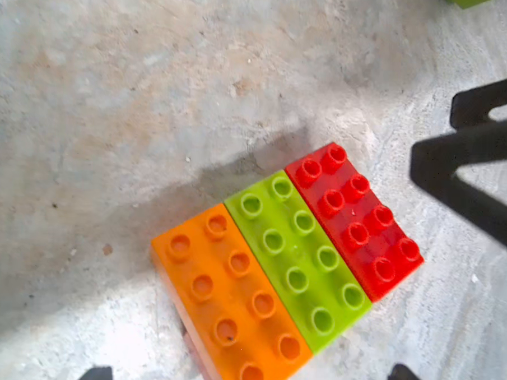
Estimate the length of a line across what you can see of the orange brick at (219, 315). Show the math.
True size: about 3.3 cm
Edges: (186, 333), (272, 288)
Apparent size = sqrt((272 - 186)^2 + (333 - 288)^2) = 97 px
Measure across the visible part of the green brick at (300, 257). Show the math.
True size: about 2.8 cm
Edges: (268, 278), (329, 240)
Apparent size = sqrt((329 - 268)^2 + (278 - 240)^2) = 72 px
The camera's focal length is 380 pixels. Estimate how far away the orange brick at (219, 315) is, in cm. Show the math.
Depth = focal length * true size / apparent size = 380 * 3.3 / 97 = 12.9 cm
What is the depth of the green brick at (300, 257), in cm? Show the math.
Depth = focal length * true size / apparent size = 380 * 2.8 / 72 = 14.8 cm
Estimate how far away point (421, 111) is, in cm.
22.3
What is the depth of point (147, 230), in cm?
14.6
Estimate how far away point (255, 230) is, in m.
0.143
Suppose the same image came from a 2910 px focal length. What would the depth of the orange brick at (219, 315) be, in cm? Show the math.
Depth = focal length * true size / apparent size = 2910 * 3.3 / 97 = 99.0 cm
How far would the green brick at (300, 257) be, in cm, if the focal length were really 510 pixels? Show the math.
Depth = focal length * true size / apparent size = 510 * 2.8 / 72 = 19.8 cm
